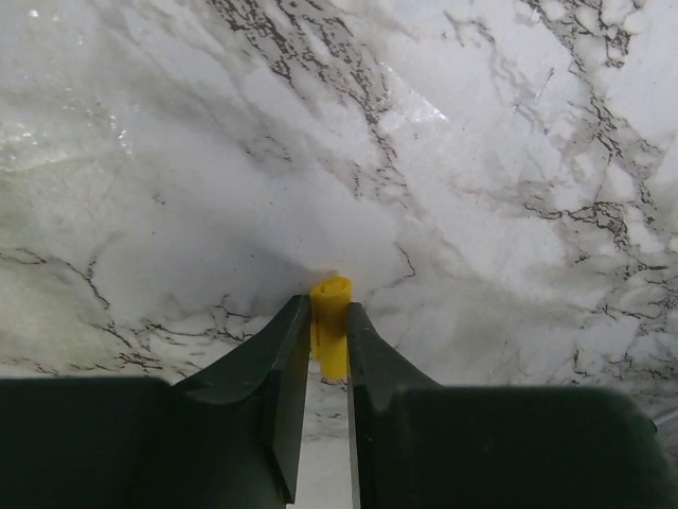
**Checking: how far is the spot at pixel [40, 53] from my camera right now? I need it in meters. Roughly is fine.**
0.10

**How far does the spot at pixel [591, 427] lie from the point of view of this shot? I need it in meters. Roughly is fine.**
0.03

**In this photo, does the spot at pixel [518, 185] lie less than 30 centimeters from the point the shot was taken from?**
yep

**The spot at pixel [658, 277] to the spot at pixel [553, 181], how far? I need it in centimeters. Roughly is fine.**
10

